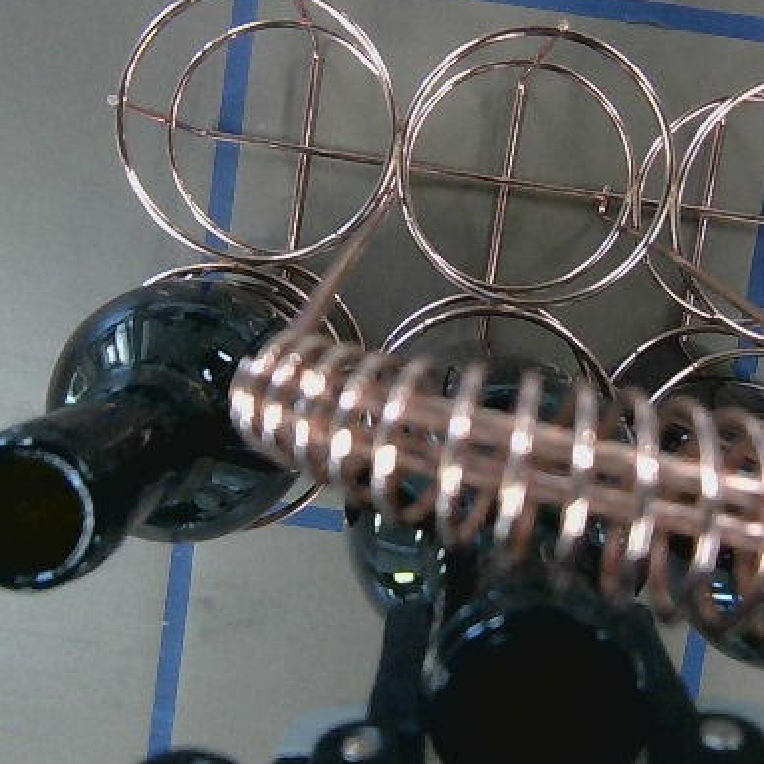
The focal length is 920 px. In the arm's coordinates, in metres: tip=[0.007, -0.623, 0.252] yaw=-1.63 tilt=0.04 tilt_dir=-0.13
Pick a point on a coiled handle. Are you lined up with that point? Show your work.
Coiled handle: at (663, 481)
Where the gripper would land: (516, 662)
Offset right in the picture ~ 0.007 m
Offset up in the picture ~ 0.051 m
Picture right, in the arm's axes = (cos(yaw), sin(yaw)) = (cos(-1.63), sin(-1.63)) = (-0.059, -0.998)
Picture up, in the arm's axes = (-sin(yaw), cos(yaw)) = (0.998, -0.059)
Move = offset right * picture right + offset up * picture up = 0.007 * (-0.059, -0.998) + 0.051 * (0.998, -0.059) = (0.050, -0.010) m
Target = tip + move = (0.007, -0.623) + (0.050, -0.010) = (0.057, -0.633) m
Length of the move = sqrt(0.050**2 + (-0.010)**2) = 0.051 m
Lined up (within 0.02 m)? 0.051 >= 0.02, so no
